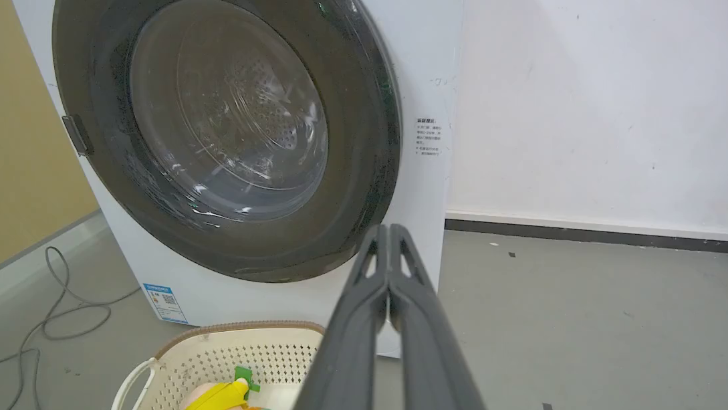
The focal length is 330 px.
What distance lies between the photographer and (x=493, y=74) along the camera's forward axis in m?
0.814

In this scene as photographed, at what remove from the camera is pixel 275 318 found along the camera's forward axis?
0.638 metres

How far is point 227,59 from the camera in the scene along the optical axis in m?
0.452

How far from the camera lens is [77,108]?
1.541 ft

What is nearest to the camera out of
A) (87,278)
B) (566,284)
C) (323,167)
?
(323,167)

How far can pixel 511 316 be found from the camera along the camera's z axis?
734 mm

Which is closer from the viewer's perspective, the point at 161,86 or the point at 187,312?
the point at 161,86

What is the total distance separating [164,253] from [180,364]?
20.1 cm

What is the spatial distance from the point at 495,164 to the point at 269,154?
25.92 inches

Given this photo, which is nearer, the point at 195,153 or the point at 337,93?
the point at 337,93

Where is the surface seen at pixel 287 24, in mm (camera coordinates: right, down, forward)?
(-82, -195, 362)

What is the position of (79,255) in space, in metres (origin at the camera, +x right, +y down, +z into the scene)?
(-0.905, 0.159, 1.051)

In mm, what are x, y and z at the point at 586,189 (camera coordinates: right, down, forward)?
(636, -45, 893)

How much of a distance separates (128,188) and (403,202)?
1.409ft

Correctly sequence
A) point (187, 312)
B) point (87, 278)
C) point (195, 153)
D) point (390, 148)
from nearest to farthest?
1. point (390, 148)
2. point (195, 153)
3. point (187, 312)
4. point (87, 278)

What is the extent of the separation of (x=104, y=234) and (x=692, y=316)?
1738 millimetres

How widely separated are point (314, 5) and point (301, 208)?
0.860ft

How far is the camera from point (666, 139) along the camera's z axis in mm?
785

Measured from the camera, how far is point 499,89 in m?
0.827

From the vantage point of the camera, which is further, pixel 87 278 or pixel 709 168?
pixel 87 278

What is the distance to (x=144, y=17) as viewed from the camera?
0.413 metres

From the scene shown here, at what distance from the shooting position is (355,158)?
40.5 centimetres

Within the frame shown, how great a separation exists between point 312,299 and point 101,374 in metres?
0.483
